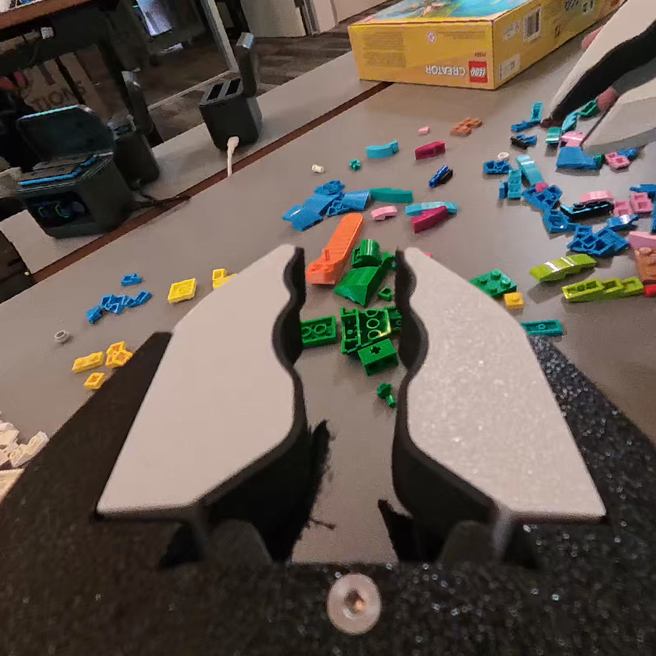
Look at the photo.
<question>What distance separates the yellow box @ (488,25) from the camera?
[A] 370 mm
[B] 259 mm</question>
<answer>[A]</answer>
<question>I want to know how far the surface at (562,391) is from the camera.
[A] 81 mm
[B] 144 mm</question>
<answer>[A]</answer>
<question>Distance to the surface at (522,187) exceeds distance to the surface at (322,354) by how much?
[A] 34 mm
[B] 56 mm</question>
<answer>[B]</answer>
<question>Please report the distance between the lens and the surface at (126,488).
[A] 32 mm
[B] 47 mm
[C] 69 mm</question>
<answer>[C]</answer>
<question>Checking: how far is the surface at (19,377) from my camera right now?
[A] 280 mm
[B] 145 mm
[C] 39 mm
[D] 75 mm</question>
<answer>[A]</answer>
<question>From where this photo was taken, how far away is the surface at (119,381)?
[A] 144 mm
[B] 411 mm
[C] 85 mm
[D] 243 mm</question>
<answer>[C]</answer>
<question>Guess how far the surface at (95,312) is from the lens.
[A] 1333 mm
[B] 298 mm
[C] 630 mm</question>
<answer>[B]</answer>
